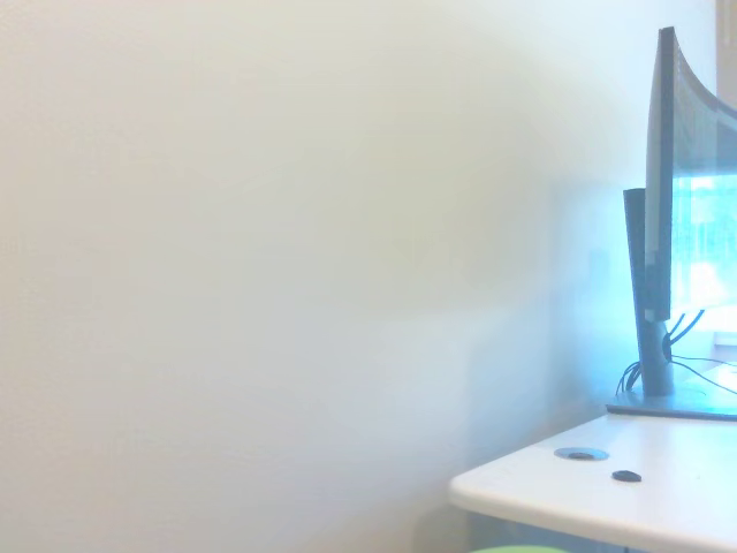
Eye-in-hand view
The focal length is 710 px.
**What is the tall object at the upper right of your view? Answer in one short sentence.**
It is a curved monitor on a stand.

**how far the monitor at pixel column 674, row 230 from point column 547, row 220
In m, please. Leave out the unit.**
0.188

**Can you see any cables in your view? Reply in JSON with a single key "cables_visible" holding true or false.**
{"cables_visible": true}

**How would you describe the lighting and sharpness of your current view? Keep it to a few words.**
Bright, hazy and slightly soft

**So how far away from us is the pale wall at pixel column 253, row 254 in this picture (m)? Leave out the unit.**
0.627

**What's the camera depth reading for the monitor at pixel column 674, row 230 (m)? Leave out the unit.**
0.920

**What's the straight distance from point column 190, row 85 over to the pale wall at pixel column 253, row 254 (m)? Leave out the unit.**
0.150

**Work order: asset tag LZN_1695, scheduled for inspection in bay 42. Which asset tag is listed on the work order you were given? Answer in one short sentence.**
The asset tag is LZN_1695.

